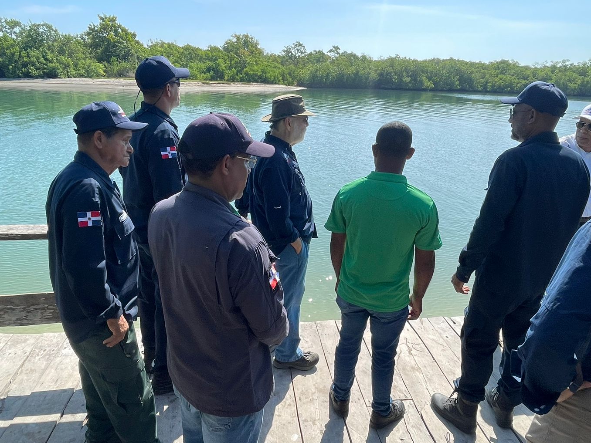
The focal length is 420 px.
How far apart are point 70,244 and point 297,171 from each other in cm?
150

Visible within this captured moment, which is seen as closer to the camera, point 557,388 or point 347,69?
point 557,388

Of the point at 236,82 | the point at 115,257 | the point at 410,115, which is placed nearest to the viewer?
the point at 115,257

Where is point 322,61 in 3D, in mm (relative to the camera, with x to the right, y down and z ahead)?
(4429, -25969, 68558)

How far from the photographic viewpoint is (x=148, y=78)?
2754 mm

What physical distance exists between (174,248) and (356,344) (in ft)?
4.92

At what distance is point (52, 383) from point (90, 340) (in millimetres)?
1277

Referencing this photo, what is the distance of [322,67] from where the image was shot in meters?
50.2

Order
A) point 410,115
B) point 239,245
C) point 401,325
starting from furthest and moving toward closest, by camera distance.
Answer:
1. point 410,115
2. point 401,325
3. point 239,245

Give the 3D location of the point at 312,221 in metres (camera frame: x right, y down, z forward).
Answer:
(0.13, 0.00, 3.16)

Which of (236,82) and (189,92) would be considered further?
(236,82)

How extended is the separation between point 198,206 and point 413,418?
2.16 m

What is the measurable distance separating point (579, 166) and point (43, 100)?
30.6 metres

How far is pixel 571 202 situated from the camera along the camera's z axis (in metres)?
2.33

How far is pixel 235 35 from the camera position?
64245mm

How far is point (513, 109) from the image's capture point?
8.72 ft

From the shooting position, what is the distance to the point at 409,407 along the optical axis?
2.84 meters

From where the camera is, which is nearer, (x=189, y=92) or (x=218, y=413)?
(x=218, y=413)

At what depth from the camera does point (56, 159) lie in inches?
495

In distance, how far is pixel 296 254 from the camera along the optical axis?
2.96 meters

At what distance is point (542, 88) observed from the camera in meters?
2.46

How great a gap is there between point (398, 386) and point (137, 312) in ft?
6.30

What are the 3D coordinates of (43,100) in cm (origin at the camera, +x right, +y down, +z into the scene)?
(-1572, -752, 2653)
